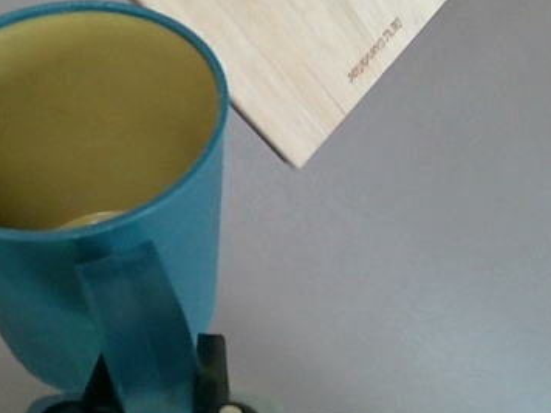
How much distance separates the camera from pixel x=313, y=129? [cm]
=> 52.0 centimeters
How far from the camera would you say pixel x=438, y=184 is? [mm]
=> 641 millimeters
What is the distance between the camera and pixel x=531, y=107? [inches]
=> 26.5 inches
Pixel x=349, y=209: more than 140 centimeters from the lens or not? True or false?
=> False
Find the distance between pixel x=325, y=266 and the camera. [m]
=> 0.602 meters
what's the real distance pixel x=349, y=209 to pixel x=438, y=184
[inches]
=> 4.4 inches
